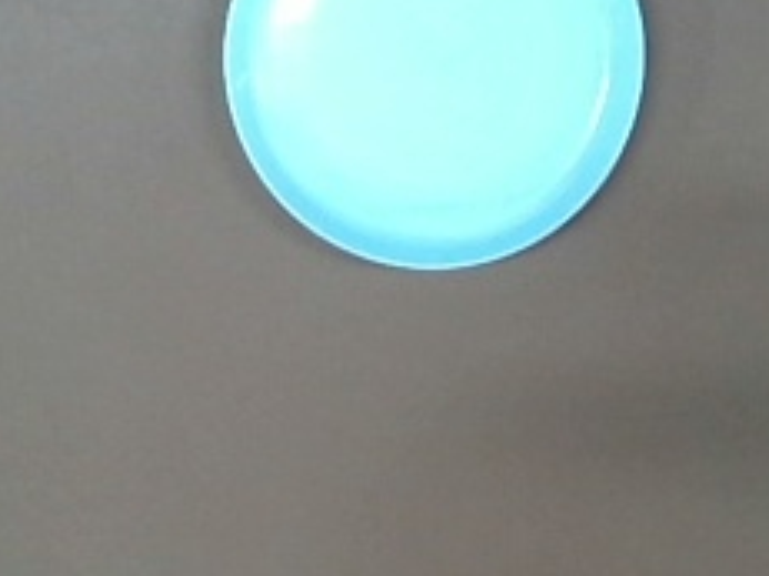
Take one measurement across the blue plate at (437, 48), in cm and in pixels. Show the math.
Actual span: about 18.7 cm
Edge pixels: (224, 56), (644, 56)
Span in the image = 644 - 224 = 420 px
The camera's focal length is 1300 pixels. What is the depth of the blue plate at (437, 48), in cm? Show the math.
Depth = focal length * actual span / span in the image = 1300 * 18.7 / 420 = 57.9 cm
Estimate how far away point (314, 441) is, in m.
0.620
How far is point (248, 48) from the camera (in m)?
0.579
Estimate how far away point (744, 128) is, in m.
0.592
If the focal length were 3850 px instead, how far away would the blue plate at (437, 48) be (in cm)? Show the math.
Depth = focal length * actual span / span in the image = 3850 * 18.7 / 420 = 171.4 cm
